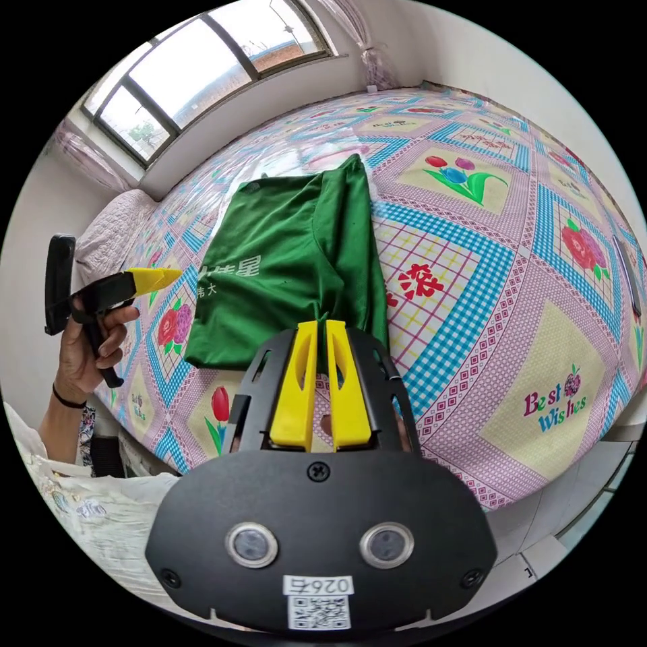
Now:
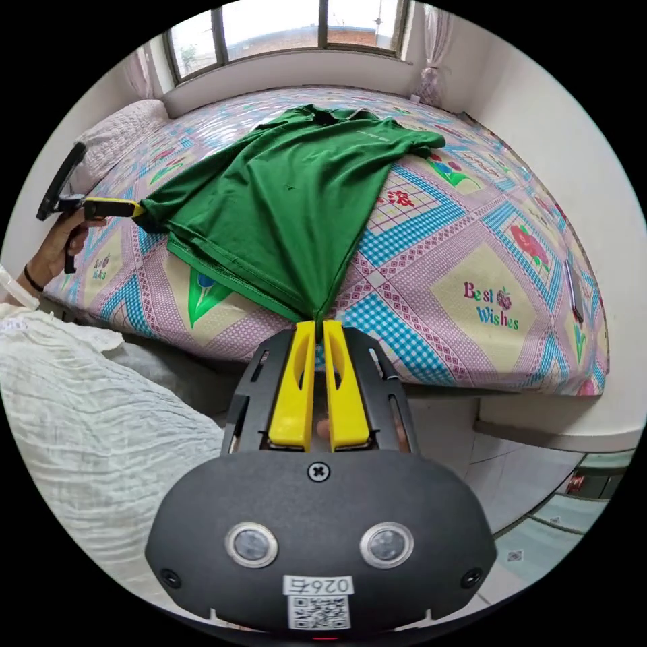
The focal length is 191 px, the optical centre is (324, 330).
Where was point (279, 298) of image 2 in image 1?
hidden
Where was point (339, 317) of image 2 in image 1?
hidden
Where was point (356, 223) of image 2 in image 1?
hidden
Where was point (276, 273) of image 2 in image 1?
hidden
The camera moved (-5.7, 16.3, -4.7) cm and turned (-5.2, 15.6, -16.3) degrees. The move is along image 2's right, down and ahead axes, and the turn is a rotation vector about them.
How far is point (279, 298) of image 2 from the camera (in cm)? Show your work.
In image 1: hidden, so can't triangulate
Depth by eye: about 19.0 cm
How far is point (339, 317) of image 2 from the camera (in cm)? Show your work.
In image 1: hidden, so can't triangulate
Depth by eye: about 19.4 cm
